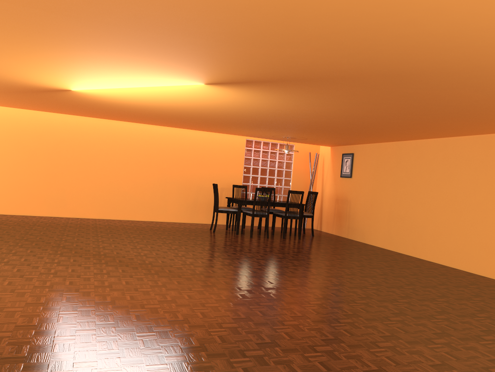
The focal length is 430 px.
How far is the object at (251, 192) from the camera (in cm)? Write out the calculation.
Endpoints: (252, 184), (251, 199)
True span ≈ 25.7 cm
Span in pixels = √((252 − 251)² + (199 − 184)²) = 15 px
Distance from the camera = focal length × true span / span in pixels = 430 × 25.7 / 15 = 736.7 cm
